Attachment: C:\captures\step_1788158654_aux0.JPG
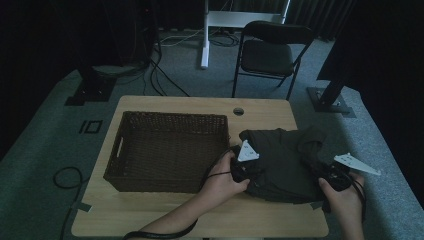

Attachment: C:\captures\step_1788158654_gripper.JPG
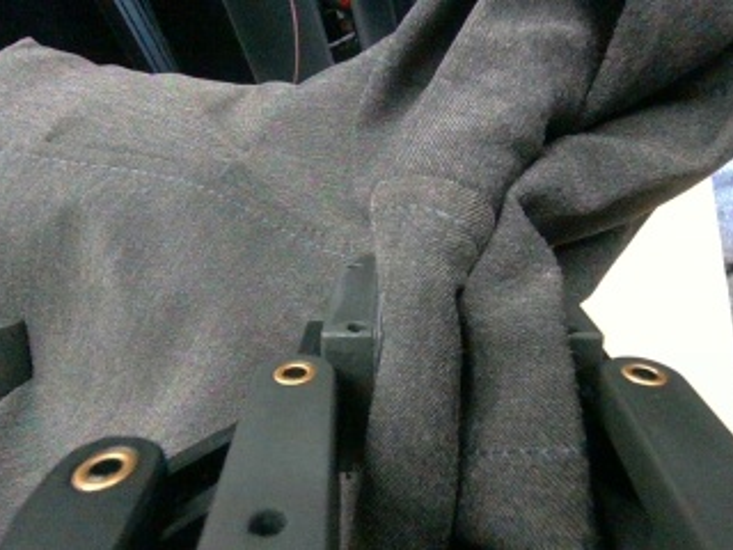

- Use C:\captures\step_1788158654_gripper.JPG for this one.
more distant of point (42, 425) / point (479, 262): point (42, 425)
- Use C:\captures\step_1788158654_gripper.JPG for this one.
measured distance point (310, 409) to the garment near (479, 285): 30 mm
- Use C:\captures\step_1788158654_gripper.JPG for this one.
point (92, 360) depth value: 112 mm
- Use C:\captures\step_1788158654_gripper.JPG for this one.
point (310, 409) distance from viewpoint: 63 mm
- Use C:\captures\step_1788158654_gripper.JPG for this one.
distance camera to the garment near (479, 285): 73 mm
